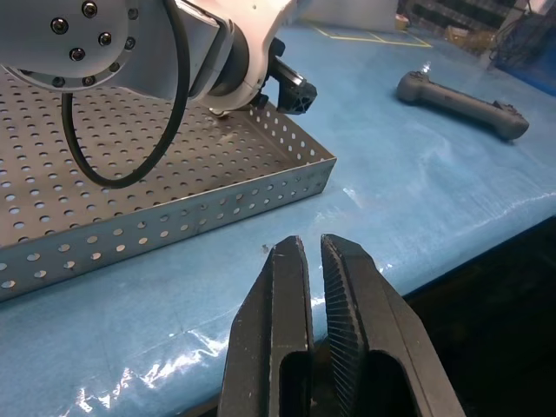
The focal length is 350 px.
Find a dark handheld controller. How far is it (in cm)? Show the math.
Position in the image: (415, 89)
Endpoints: (400, 81), (527, 130)
Size in the image = √((527 - 400)² + (130 - 81)²) = 136 px
Actual size ≈ 21.5 cm
Depth = focal length · actual size / size in the image = 350 · 21.5 / 136 = 55.3 cm
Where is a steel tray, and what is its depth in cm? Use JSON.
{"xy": [228, 169], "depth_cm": 32.8}
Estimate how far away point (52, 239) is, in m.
0.189
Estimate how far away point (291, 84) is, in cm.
25.2
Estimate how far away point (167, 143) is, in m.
0.191
